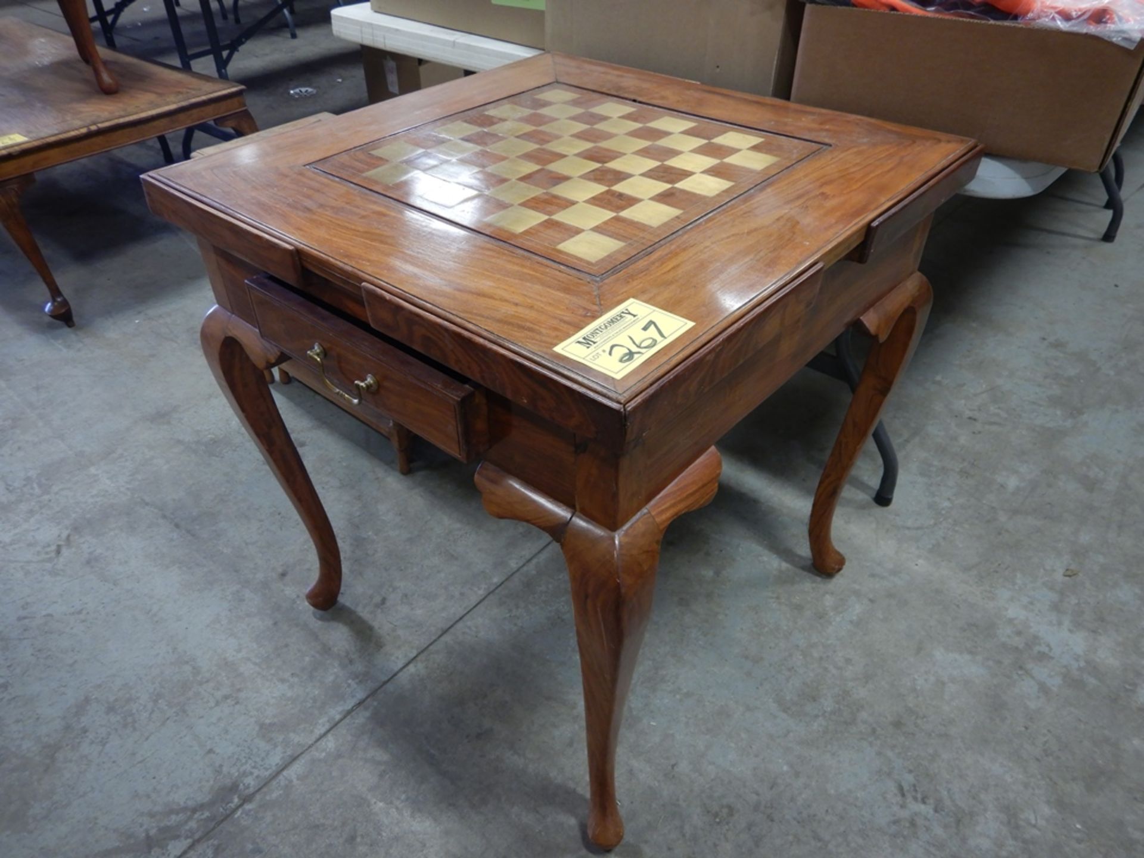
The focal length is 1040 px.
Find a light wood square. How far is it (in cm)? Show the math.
Location: (590, 246)
Edges: (556, 246), (622, 245)
Size in pixels = sqrt((622 - 556)^2 + (246 - 245)^2) = 66 px
True size: about 6.9 cm
Distance = focal length * true size / size in pixels = 1040 * 6.9 / 66 = 108.7 cm
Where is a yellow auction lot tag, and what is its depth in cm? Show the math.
Location: (624, 338)
Edges: (554, 350), (695, 323)
Size in pixels = sqrt((695 - 554)^2 + (350 - 323)^2) = 144 px
True size: about 12.8 cm
Distance = focal length * true size / size in pixels = 1040 * 12.8 / 144 = 92.4 cm
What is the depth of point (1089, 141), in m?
1.35
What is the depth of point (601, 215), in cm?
112.9
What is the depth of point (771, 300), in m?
0.98
